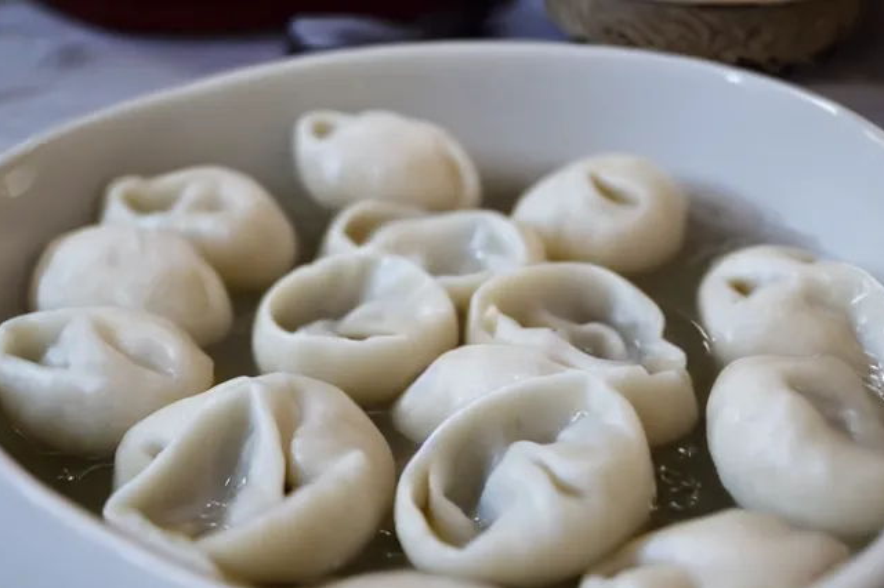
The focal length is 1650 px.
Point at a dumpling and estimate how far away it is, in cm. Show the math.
Pixel: (256, 479)
Endpoints: (115, 487), (394, 474)
Apparent span = √((394 - 115)² + (487 - 474)²) = 279 px
Physical span ≈ 4.0 cm
Distance = focal length × physical span / apparent span = 1650 × 4.0 / 279 = 23.7 cm
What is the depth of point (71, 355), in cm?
25.4
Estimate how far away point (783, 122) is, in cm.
30.1
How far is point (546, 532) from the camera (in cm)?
22.3
